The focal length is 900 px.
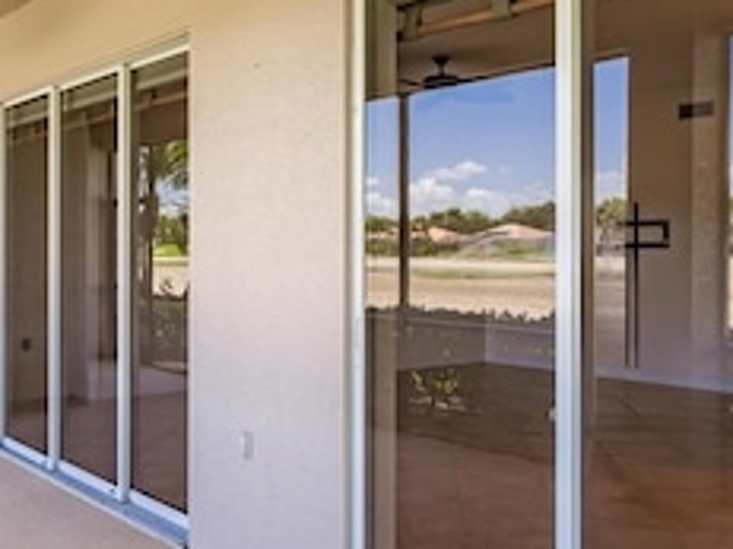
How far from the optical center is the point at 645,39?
6801 mm

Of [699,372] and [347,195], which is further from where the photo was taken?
[699,372]

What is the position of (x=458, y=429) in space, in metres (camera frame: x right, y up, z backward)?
(0.55, -1.01, -5.91)

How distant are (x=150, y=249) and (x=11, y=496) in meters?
1.58

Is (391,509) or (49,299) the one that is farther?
(49,299)

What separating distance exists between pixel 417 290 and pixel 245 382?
2.61 ft

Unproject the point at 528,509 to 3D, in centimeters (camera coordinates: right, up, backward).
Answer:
(78, -119, -465)

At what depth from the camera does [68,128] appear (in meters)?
5.03

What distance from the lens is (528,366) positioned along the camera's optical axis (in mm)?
4514

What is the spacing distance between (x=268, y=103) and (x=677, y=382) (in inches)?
232

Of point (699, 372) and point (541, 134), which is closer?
point (541, 134)

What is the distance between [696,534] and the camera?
4.40 m

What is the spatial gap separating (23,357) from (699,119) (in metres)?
5.72

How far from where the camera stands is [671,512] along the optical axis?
4.76 meters

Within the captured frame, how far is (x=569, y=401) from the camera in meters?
2.56

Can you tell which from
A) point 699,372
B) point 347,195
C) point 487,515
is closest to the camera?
point 347,195

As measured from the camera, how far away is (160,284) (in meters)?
4.39

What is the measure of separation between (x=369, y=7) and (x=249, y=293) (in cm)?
121

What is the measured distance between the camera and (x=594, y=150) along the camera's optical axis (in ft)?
8.66

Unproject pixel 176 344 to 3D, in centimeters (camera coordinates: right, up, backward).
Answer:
(-93, -34, -422)

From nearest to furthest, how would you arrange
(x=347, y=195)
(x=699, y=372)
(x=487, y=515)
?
(x=347, y=195) < (x=487, y=515) < (x=699, y=372)

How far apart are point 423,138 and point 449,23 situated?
539mm

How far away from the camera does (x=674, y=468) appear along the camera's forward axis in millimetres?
5680
